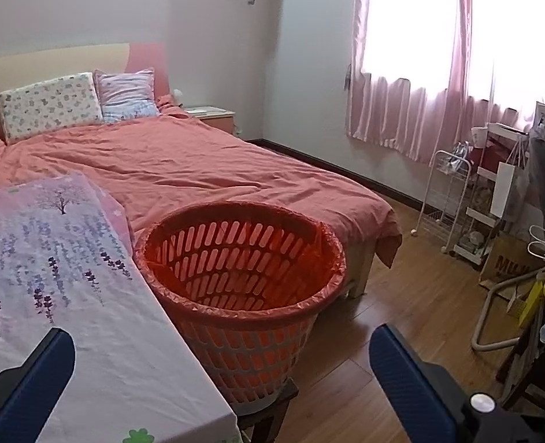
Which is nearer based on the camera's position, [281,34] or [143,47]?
[143,47]

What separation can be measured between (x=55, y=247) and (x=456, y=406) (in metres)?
0.447

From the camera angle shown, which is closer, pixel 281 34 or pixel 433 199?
pixel 433 199

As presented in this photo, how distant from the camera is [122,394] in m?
0.233

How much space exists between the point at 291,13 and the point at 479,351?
291.4cm

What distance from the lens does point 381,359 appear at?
102 mm

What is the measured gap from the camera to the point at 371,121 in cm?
251.9

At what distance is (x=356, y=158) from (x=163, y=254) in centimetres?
249.2

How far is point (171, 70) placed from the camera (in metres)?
2.559

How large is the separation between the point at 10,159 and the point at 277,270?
1572mm

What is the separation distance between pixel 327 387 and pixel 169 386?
3.089ft

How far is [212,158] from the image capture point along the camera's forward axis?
1.569 m

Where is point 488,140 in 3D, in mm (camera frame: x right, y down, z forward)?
(1165, -428, 1618)

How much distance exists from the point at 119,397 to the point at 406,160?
100.63 inches

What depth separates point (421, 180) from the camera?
2.411 m

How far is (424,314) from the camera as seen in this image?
1.435 meters

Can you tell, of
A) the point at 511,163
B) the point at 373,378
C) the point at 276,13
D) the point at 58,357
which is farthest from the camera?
the point at 276,13

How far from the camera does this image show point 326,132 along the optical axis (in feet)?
9.609

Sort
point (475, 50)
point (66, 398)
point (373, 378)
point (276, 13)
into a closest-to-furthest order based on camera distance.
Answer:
point (66, 398) → point (373, 378) → point (475, 50) → point (276, 13)

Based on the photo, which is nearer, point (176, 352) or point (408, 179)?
point (176, 352)

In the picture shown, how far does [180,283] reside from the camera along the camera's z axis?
0.547 meters

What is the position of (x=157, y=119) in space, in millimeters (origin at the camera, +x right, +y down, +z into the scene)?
(-735, -671, 2172)

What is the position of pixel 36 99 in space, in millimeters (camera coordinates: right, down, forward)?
(-1419, -770, 1742)
